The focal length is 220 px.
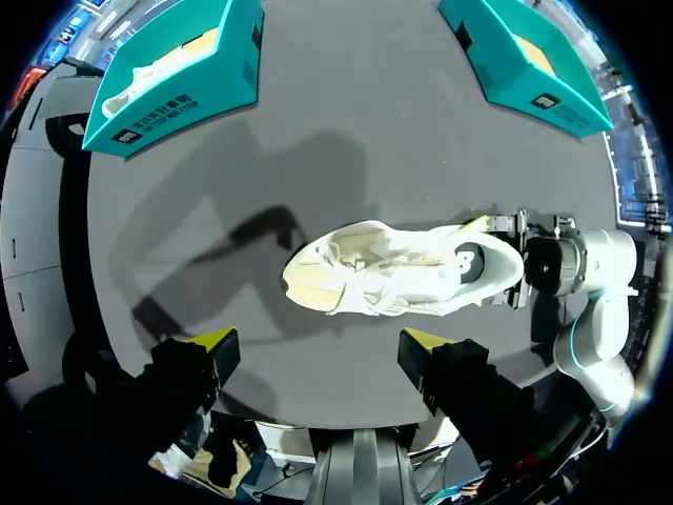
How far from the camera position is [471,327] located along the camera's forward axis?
30.2 cm

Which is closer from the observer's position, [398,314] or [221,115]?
[398,314]

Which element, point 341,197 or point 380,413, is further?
point 380,413

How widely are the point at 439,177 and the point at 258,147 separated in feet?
0.887

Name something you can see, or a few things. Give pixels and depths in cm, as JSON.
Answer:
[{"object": "shoe", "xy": [399, 269], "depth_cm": 20.9}]

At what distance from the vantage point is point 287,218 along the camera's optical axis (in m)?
0.308

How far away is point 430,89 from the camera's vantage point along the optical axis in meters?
0.259

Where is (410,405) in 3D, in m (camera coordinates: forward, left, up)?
(0.330, -0.156, -0.294)

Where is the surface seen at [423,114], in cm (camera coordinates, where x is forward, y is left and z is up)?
(26.8, -14.3, 20.8)

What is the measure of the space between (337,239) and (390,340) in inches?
7.08

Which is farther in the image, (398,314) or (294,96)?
(294,96)

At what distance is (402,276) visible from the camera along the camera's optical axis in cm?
20.9

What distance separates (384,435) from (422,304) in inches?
27.17

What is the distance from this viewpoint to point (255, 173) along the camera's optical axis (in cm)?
30.4

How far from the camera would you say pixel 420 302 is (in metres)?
0.214

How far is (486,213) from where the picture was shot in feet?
0.912

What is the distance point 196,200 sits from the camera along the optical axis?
31.9 cm

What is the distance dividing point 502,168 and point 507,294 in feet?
0.661
